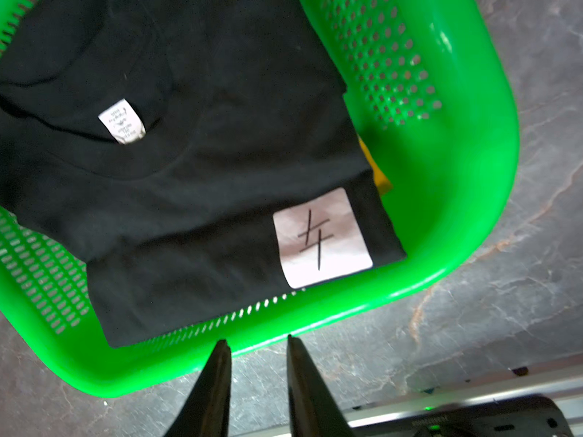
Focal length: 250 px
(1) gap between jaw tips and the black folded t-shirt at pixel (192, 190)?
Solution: 0.129 meters
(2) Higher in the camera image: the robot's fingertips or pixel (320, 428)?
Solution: the robot's fingertips
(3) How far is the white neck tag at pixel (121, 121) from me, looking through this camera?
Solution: 0.195 meters
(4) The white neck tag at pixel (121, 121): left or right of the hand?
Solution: left
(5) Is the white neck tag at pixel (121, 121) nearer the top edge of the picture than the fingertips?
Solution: yes
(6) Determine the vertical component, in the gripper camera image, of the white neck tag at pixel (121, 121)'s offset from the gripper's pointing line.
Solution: 0.064 meters up
